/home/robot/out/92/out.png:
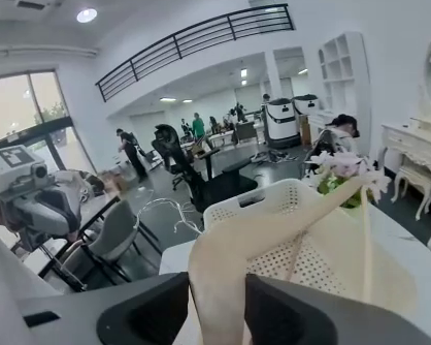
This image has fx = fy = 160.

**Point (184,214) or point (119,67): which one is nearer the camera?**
Point (184,214).

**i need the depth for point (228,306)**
Around 0.08 meters.

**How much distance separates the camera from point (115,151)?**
Around 4.81 meters.

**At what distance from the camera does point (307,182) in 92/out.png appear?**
Around 0.36 meters.

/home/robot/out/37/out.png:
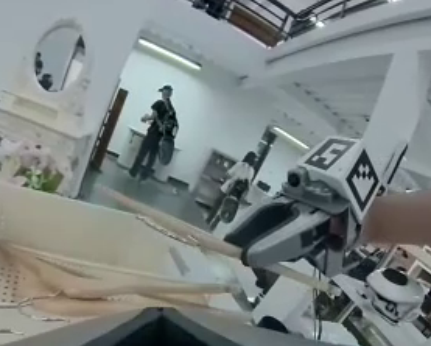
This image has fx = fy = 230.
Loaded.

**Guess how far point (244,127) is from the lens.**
Around 5.02 meters.

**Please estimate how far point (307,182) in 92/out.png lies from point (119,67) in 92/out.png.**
Around 5.95 meters.

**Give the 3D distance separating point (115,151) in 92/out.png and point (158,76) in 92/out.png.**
Around 2.75 meters.

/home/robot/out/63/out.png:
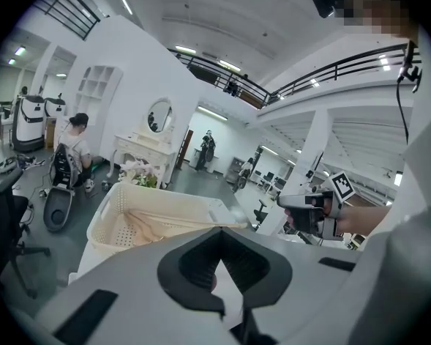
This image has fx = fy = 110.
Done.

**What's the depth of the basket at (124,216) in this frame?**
Around 0.35 meters.

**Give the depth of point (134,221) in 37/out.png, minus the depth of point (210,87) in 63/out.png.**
-2.49 meters.

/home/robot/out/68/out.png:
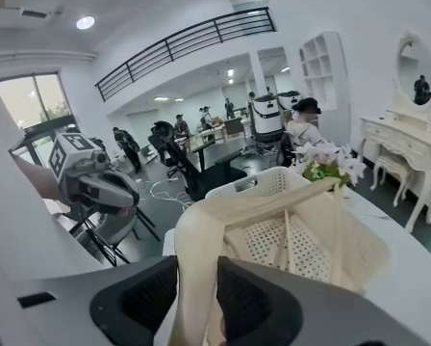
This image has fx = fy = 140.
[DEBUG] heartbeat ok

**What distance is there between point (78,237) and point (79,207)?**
Around 1.71 meters.

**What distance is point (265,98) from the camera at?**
Around 3.22 meters.

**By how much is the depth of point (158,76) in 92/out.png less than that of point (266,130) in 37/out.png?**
1.08 meters.

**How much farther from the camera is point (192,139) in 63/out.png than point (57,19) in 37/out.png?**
2.79 meters.

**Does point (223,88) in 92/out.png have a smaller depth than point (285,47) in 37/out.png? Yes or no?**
No.

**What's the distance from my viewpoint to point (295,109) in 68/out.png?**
Around 1.36 meters.

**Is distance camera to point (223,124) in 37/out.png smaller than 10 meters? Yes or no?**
Yes.

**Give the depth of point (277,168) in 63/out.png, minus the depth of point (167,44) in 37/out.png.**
1.32 meters.

